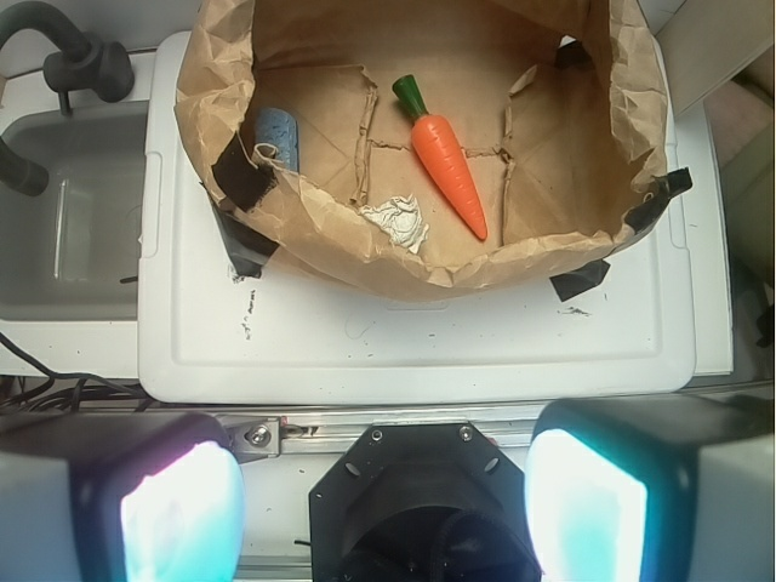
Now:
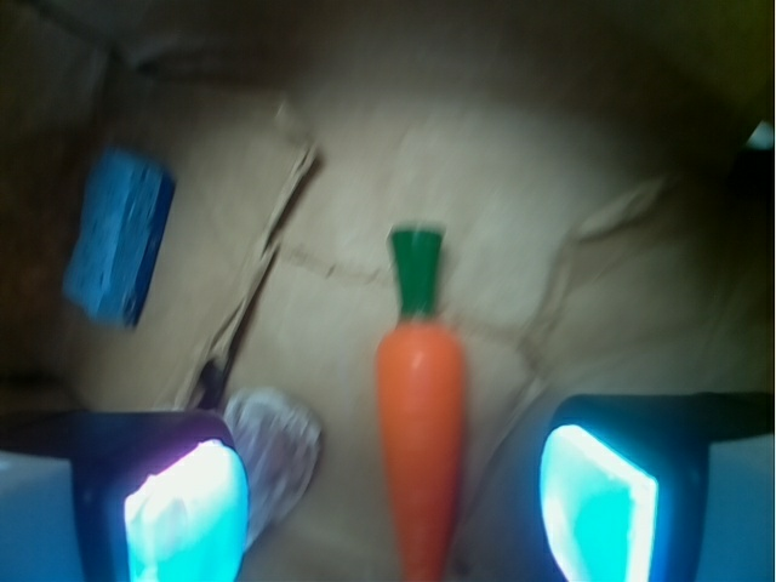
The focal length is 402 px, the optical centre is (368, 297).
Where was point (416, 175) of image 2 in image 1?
[427, 92]
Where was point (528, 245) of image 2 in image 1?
[487, 111]
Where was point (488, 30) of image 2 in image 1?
[447, 21]
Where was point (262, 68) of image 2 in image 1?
[331, 56]
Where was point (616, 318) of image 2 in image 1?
[532, 129]
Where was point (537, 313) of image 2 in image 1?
[500, 137]
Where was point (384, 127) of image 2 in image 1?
[405, 74]
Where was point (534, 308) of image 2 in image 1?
[498, 136]
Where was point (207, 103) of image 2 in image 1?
[302, 80]
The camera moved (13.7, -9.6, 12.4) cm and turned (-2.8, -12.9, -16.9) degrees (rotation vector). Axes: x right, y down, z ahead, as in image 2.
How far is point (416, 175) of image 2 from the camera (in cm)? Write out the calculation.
In image 1: (427, 92)
Lens distortion: small
Without the rotation = (427, 92) rotated by (2.8, 12.9, 16.9) degrees = (595, 92)
Disparity in x = 595 - 416 = 179 px
Pixels from centre = 595 - 368 = 227 px
Depth = (focal length × move right - pixels from centre × move ahead) / disparity = (402 × 13.7 - 227 × 12.4) / 179 = (5507.4 - 2814.8) / 179 = 2692.6 / 179 = 15.0 cm
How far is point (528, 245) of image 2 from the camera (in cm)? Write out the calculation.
In image 1: (487, 111)
Lens distortion: small
Without the rotation = (487, 111) rotated by (2.8, 12.9, 16.9) degrees = (660, 127)
Disparity in x = 660 - 528 = 132 px
Pixels from centre = 660 - 368 = 292 px
Depth = (focal length × move right - pixels from centre × move ahead) / disparity = (402 × 13.7 - 292 × 12.4) / 132 = (5507.4 - 3620.8) / 132 = 1886.6 / 132 = 14.3 cm
